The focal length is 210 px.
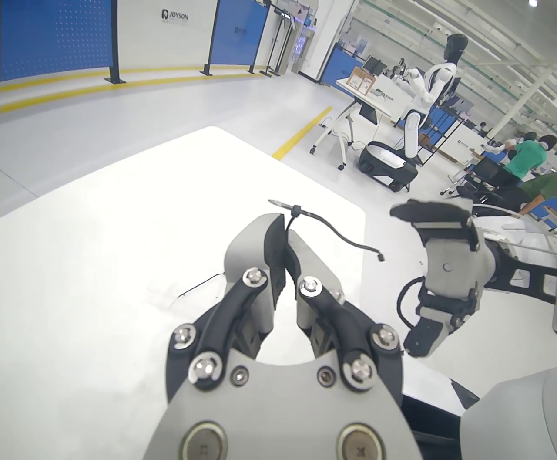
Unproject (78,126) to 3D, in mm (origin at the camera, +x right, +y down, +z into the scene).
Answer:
(-1430, -723, 1347)

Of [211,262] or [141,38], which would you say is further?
[141,38]

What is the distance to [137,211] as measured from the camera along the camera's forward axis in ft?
1.224

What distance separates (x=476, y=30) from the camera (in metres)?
3.472

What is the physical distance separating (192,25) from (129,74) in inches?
37.04

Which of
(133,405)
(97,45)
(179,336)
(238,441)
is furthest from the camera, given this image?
(97,45)

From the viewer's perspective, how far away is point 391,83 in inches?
79.06

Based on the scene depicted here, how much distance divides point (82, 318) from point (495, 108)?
6.879 meters

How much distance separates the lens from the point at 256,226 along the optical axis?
10.8cm

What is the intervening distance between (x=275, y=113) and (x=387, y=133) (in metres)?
2.741

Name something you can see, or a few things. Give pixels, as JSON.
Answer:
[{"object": "thin black zip tie", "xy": [296, 211]}]

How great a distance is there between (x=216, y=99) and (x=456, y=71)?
250.8cm

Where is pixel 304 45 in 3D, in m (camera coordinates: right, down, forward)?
(0.460, -4.086, 4.410)

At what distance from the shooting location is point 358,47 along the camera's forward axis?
444.1 cm

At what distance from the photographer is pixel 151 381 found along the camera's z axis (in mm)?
235

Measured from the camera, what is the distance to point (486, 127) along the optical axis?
4.363m

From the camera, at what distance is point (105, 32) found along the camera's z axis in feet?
4.973
